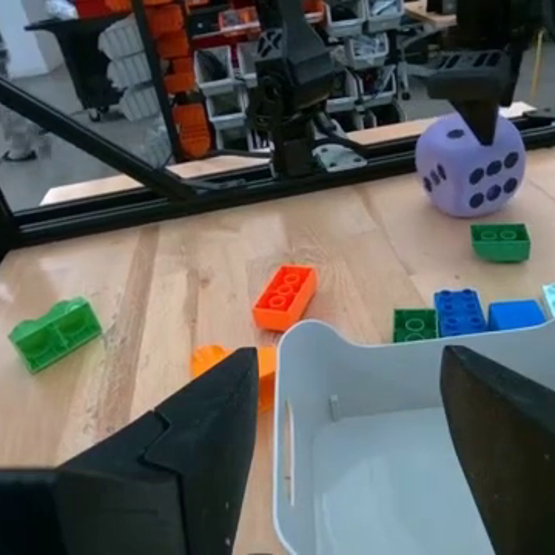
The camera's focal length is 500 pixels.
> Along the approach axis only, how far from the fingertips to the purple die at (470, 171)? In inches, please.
14.3in.
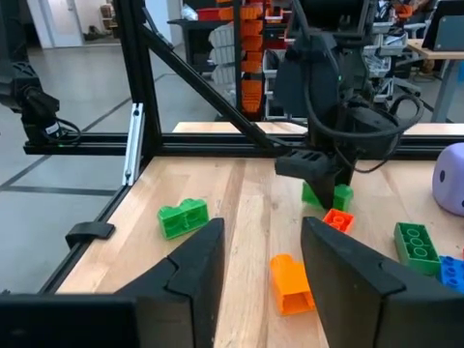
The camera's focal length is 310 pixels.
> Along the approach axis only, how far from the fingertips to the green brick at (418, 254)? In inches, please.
7.5in.
